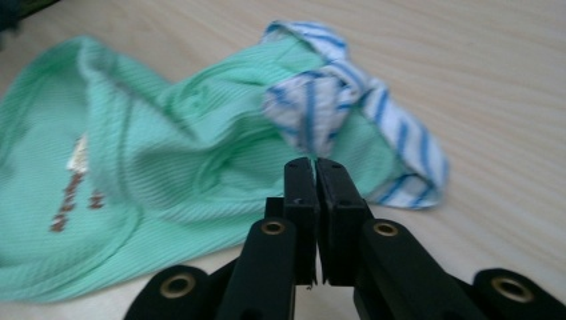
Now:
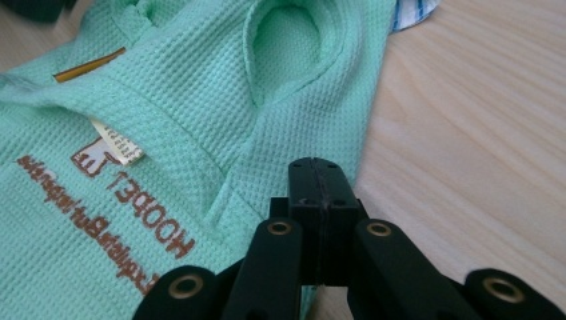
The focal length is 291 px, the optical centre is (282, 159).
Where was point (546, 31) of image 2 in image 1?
[456, 105]
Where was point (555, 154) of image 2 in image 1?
[467, 211]
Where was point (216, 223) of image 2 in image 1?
hidden
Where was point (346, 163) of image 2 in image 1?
hidden
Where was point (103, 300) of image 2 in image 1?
out of view
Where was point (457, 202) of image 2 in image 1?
hidden
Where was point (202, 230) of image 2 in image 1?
hidden
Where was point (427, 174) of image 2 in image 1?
hidden
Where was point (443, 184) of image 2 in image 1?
hidden
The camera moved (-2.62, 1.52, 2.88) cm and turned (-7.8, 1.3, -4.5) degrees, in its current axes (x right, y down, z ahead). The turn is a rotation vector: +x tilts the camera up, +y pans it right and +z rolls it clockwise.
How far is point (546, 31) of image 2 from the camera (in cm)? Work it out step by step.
In image 1: (456, 105)
Lens distortion: small
Corrected for the turn = (456, 105) rotated by (7.8, -1.3, 4.5) degrees = (458, 78)
Disparity in x = 458 - 546 = -88 px
Pixels from centre = 458 - 282 = 176 px
Depth = (focal length · move right - pixels from centre · move ahead) / disparity = (291 · (-2.62) - 176 · 2.88) / (-88) = (-762.42 - 506.88) / (-88) = -1269.3 / (-88) = 14.4 cm
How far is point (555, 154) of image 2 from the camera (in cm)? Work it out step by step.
In image 1: (467, 211)
Lens distortion: small
Corrected for the turn = (467, 211) rotated by (7.8, -1.3, 4.5) degrees = (452, 184)
Disparity in x = 452 - 555 = -103 px
Pixels from centre = 452 - 282 = 170 px
Depth = (focal length · move right - pixels from centre · move ahead) / disparity = (291 · (-2.62) - 170 · 2.88) / (-103) = (-762.42 - 489.6) / (-103) = -1252.02 / (-103) = 12.2 cm
